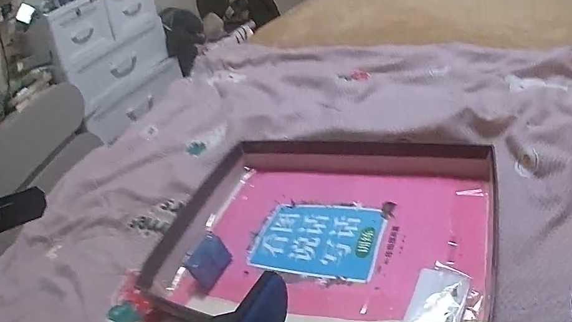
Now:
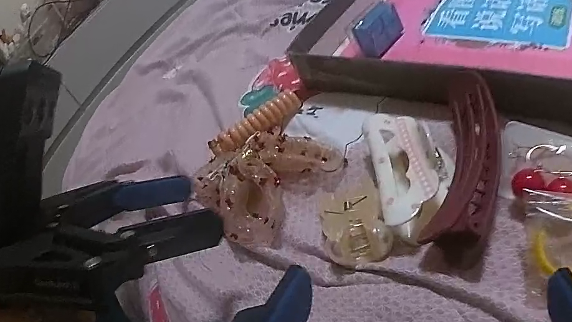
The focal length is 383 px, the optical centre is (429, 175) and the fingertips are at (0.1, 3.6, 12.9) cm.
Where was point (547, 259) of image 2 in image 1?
out of view
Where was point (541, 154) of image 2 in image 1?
out of view
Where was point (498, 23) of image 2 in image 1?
[311, 252]
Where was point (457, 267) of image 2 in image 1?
out of view
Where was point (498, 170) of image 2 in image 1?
out of view
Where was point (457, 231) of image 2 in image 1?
out of view
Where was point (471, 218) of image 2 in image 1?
out of view
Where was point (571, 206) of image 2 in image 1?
out of view
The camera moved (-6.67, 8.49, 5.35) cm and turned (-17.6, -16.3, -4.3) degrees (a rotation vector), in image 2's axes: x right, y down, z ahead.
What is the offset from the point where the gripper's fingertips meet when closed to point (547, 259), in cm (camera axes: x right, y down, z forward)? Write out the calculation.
In image 1: out of view, so can't triangulate
Depth by eye ≈ 15.9 cm
Right of the camera ≈ 5.1 cm
Down from the camera ≈ 3.7 cm
From the fingertips = (right, down, depth) − fingertips = (5.1, 3.7, 15.9) − (0.1, 3.6, 12.9) = (5.0, 0.1, 3.0) cm
Between the fingers? no
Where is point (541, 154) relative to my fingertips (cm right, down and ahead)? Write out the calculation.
In image 1: out of view, so can't triangulate
Depth by eye ≈ 18.6 cm
Right of the camera ≈ 5.6 cm
Down from the camera ≈ -1.1 cm
From the fingertips = (right, down, depth) − fingertips = (5.6, -1.1, 18.6) − (0.1, 3.6, 12.9) = (5.5, -4.7, 5.7) cm
Between the fingers? no
